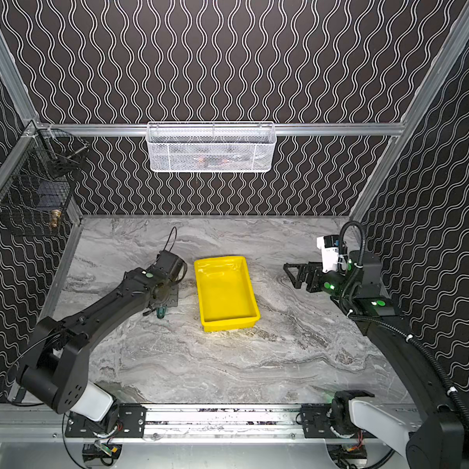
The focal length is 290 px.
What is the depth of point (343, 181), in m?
1.133
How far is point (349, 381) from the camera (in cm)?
83.3
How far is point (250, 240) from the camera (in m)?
1.160
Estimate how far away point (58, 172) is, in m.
0.938
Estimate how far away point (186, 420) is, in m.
0.773
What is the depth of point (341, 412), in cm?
67.1
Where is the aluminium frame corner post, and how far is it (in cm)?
(450, 42), 76.2 cm
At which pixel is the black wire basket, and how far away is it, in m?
(37, 190), 0.930 m
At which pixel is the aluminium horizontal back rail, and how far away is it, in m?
(42, 129), 0.926 m
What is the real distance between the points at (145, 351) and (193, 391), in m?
0.185
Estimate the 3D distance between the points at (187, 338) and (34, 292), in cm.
53.6
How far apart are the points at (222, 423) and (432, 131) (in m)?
1.018
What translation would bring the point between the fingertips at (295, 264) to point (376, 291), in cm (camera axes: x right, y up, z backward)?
10.7, -4.6, 19.6
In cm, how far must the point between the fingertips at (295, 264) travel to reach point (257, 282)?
24.0
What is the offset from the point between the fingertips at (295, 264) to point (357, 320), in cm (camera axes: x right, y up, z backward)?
5.0, -10.1, 22.6
